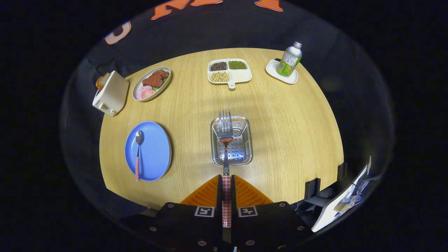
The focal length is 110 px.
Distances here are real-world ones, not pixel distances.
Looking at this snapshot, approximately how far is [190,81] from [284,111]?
1.138 ft

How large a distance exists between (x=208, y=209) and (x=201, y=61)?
0.556m

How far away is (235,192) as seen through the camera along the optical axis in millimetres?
97

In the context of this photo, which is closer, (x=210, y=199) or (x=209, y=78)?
(x=210, y=199)

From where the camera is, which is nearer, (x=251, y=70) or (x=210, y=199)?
(x=210, y=199)

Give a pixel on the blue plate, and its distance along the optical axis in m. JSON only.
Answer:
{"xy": [153, 150], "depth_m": 0.299}

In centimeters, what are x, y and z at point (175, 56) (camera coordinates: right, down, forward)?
(-29.3, -49.3, 47.7)

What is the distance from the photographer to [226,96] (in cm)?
34.4

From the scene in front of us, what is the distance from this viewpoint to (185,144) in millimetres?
309

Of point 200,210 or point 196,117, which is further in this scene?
point 196,117

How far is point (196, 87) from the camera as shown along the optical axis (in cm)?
36.4

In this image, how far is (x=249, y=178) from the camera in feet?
0.887

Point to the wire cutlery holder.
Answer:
(234, 142)

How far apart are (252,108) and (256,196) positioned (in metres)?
0.284

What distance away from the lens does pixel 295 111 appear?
31.7 cm

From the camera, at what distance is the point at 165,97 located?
36.4 cm

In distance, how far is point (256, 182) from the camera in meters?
0.266

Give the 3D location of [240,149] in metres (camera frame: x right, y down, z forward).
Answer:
(0.035, 0.056, 0.286)

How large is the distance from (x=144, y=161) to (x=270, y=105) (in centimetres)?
45.0

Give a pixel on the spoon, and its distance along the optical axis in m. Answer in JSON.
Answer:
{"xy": [139, 150], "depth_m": 0.292}
